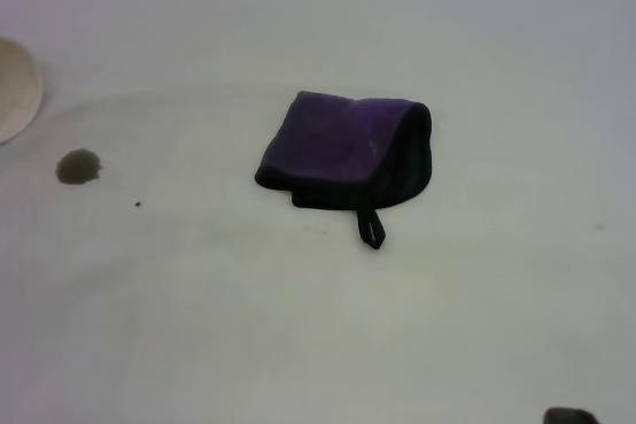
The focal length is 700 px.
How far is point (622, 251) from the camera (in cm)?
54.2
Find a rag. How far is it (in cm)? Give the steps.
Position in the image: (344, 152)
Edges: (286, 115), (423, 189)
Apparent size = √((423 - 286)² + (189 - 115)²) = 156 px
Actual size ≈ 13.8 cm
Depth = focal length × actual size / apparent size = 700 × 13.8 / 156 = 61.9 cm
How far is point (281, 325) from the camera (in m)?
0.51
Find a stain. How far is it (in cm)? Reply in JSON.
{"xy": [78, 166], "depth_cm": 58.5}
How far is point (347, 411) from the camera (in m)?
0.48
